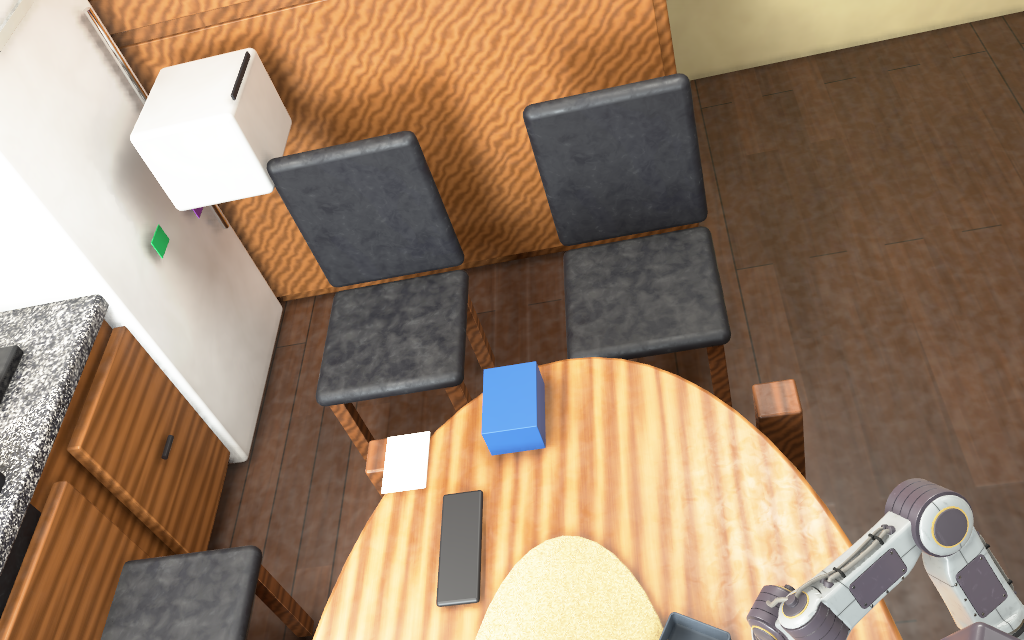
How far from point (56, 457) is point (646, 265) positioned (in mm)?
1773

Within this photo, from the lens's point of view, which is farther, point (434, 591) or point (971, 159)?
point (971, 159)

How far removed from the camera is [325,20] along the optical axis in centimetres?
298.7

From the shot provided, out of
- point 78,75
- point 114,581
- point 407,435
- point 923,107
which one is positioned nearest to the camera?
point 407,435

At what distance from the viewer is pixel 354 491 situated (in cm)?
322.8

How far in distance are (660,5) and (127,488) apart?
216.7 centimetres

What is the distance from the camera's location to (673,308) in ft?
9.182

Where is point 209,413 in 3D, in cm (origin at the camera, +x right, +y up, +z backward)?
(-102.8, -31.8, -322.3)

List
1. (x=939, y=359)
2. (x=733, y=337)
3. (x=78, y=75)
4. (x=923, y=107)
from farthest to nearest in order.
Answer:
(x=923, y=107) > (x=733, y=337) > (x=939, y=359) > (x=78, y=75)

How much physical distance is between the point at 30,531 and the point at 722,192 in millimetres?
2664

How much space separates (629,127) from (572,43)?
1.600ft

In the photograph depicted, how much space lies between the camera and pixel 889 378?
117.91 inches

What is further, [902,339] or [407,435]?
[902,339]

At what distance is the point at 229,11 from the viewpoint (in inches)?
117.44

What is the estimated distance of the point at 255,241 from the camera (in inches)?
145.34

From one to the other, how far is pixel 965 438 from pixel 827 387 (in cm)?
42.5

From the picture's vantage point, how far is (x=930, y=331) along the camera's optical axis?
307.3cm

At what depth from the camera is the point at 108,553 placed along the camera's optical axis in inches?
103.26

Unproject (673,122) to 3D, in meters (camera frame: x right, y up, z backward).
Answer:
(0.460, 0.563, -2.703)

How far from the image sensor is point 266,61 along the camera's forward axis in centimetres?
309.8

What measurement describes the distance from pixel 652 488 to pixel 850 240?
1770 mm

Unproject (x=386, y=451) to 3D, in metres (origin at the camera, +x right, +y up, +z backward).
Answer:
(-0.303, -0.318, -2.292)

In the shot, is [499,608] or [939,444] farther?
[939,444]
